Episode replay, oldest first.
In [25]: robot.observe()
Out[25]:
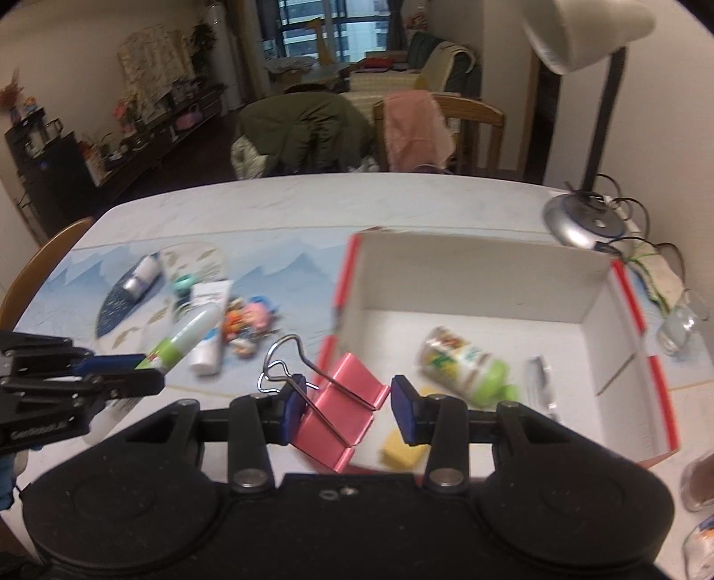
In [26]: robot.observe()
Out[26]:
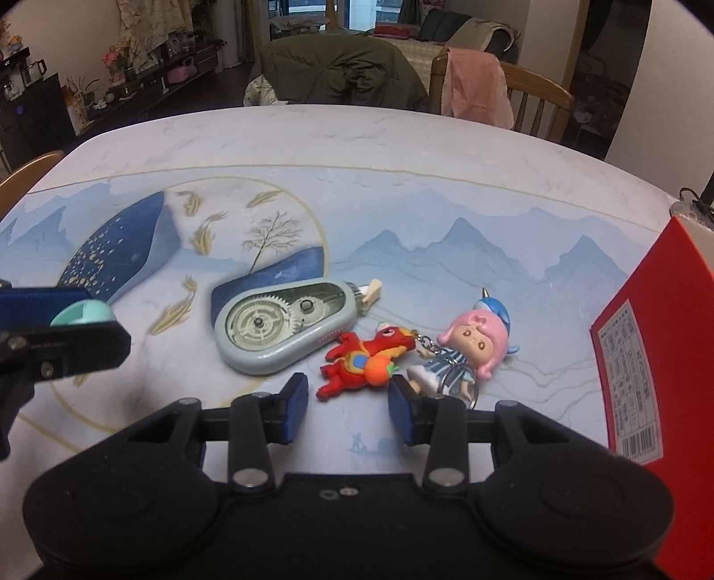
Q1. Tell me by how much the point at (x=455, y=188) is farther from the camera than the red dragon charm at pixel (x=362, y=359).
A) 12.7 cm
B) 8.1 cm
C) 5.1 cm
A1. A

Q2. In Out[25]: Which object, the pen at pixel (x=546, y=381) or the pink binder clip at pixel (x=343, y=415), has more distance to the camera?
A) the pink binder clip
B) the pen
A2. B

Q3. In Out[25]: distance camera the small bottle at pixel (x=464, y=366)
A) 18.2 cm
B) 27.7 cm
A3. B

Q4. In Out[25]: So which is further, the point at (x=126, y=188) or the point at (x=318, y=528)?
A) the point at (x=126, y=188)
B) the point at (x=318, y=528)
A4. A

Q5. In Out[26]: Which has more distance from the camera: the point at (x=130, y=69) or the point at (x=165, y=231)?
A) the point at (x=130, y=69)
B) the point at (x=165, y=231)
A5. A

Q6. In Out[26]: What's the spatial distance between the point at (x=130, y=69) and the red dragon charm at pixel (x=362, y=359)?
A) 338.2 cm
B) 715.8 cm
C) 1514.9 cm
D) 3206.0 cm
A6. A

